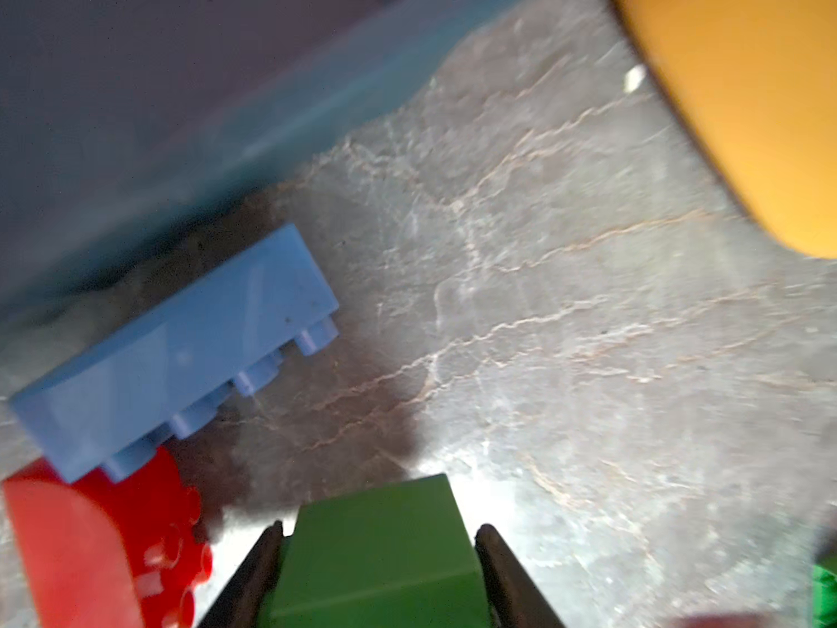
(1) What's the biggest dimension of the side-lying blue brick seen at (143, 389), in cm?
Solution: Probably 6.4 cm.
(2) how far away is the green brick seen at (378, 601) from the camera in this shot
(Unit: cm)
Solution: It's 6.6 cm away.
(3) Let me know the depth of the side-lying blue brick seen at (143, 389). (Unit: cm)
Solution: It's 7.7 cm away.
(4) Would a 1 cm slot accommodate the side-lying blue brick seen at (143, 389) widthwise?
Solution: No
